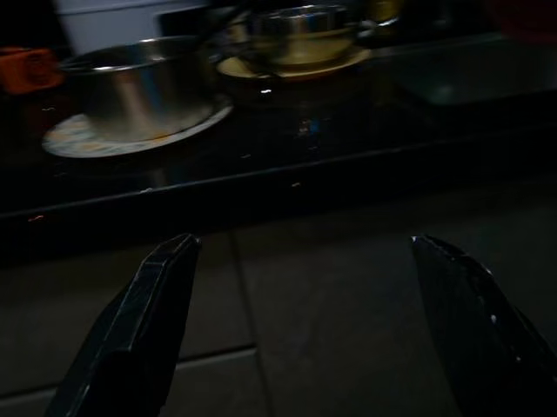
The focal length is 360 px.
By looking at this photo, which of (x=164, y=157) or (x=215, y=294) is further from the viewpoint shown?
(x=215, y=294)

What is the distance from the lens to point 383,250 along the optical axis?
34.8cm

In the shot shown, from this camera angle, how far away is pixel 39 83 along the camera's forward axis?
59.0cm

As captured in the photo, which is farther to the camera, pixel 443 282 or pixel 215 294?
pixel 215 294

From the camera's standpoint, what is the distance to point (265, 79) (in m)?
0.460

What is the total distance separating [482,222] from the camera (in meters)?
0.341

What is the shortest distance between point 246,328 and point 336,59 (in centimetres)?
35.3

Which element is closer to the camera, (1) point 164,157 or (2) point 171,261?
(2) point 171,261

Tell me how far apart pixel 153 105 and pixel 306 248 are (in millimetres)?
193

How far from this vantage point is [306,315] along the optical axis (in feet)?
1.291

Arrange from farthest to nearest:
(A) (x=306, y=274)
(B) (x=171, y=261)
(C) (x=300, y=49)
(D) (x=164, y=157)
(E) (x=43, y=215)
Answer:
(C) (x=300, y=49) → (A) (x=306, y=274) → (D) (x=164, y=157) → (E) (x=43, y=215) → (B) (x=171, y=261)

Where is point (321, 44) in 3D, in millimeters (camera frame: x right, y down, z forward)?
(51, -203, 452)

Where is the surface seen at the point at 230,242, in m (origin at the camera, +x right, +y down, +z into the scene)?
(-0.046, 0.035, 0.325)

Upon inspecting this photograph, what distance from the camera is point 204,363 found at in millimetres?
426

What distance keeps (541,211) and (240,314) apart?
317 mm

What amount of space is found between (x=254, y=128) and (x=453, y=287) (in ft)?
0.921

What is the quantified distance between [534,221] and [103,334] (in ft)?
1.308

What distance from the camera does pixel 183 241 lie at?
0.097 m

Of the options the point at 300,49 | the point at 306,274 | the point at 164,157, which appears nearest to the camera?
the point at 164,157

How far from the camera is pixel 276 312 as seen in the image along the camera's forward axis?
1.260 ft

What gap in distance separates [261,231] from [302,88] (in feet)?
0.651

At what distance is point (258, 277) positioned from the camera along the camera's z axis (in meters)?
0.351

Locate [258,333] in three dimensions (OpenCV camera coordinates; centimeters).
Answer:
(-2.5, 14.6, 40.2)
